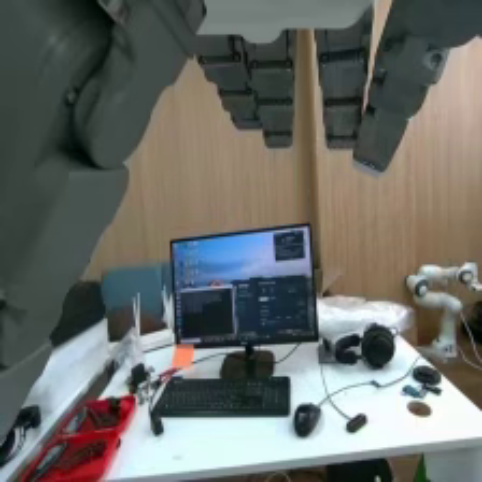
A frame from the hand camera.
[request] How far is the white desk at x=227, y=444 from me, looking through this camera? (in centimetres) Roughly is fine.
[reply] Approx. 80 cm.
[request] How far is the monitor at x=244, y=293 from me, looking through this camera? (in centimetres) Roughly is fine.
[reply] Approx. 110 cm.
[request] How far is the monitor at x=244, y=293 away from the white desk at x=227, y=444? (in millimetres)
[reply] Approx. 406 mm.
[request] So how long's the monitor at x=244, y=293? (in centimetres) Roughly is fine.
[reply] Approx. 53 cm.
